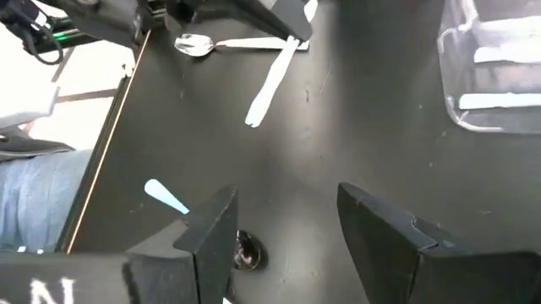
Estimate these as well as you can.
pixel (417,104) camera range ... 28.8 centimeters.
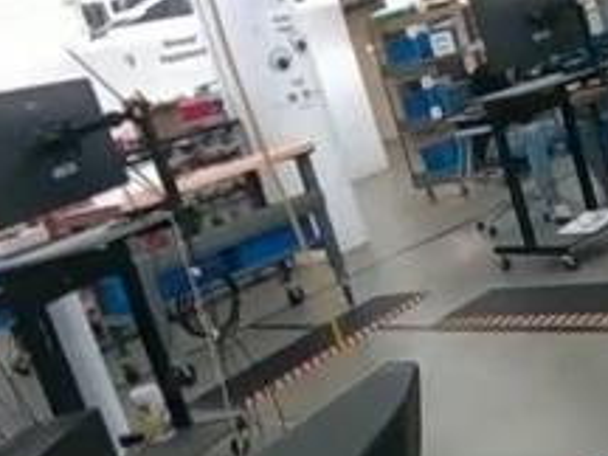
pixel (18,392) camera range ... 341.6 centimeters.
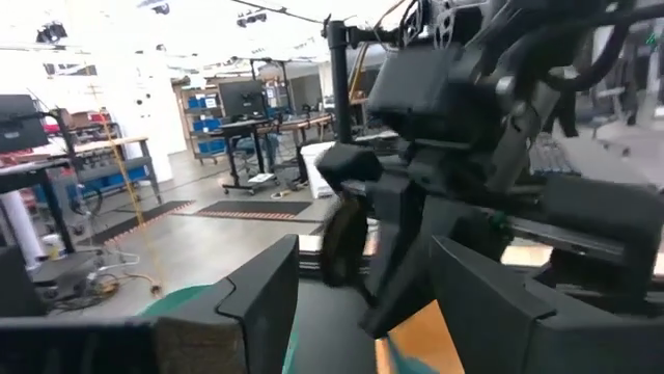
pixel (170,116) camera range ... 527.9 centimeters.
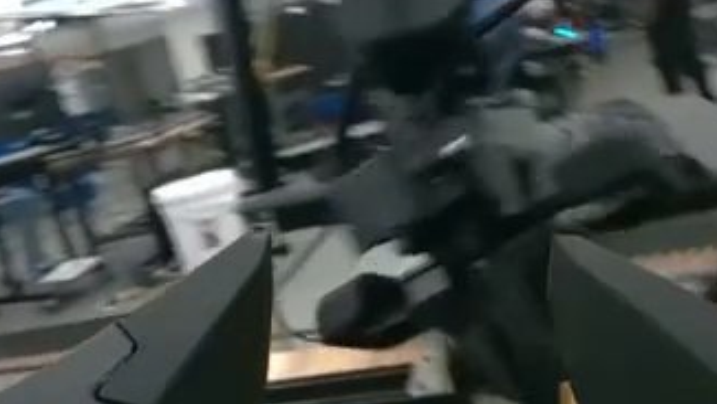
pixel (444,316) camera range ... 33.8 centimeters.
